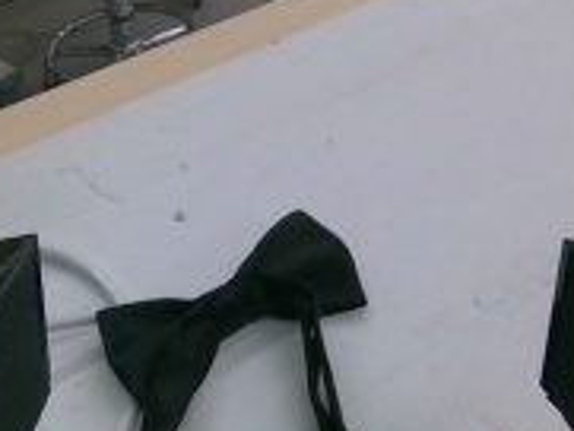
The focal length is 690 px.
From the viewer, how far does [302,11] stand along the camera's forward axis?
0.47 metres

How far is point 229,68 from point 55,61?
125.0 centimetres

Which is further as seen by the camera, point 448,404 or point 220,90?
point 220,90

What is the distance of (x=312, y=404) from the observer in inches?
8.99

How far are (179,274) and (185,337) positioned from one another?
47 millimetres

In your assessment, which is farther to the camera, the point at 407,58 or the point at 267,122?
the point at 407,58

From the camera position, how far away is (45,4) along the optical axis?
183.6cm

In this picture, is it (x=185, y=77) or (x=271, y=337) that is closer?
(x=271, y=337)

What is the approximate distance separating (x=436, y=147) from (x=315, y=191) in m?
0.06

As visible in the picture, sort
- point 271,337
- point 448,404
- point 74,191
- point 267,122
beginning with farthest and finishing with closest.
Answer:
point 267,122 → point 74,191 → point 271,337 → point 448,404

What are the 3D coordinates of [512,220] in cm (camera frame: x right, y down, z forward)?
(9.2, 0.2, 29.4)

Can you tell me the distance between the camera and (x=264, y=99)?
361 mm

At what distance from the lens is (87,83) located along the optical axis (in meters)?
0.42

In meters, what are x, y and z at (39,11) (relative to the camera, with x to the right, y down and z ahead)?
(-0.666, -0.549, 1.817)

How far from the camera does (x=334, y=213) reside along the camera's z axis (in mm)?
298

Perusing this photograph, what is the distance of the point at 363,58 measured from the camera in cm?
38.8

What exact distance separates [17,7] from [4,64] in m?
0.37

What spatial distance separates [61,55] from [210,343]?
1.48 m

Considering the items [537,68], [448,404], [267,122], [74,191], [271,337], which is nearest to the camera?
[448,404]

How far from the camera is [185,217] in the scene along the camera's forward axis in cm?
29.9

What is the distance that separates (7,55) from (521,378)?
1.66 meters

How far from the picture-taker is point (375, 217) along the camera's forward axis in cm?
29.7

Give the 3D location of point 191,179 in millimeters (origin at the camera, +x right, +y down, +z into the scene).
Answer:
(-45, -17, 318)
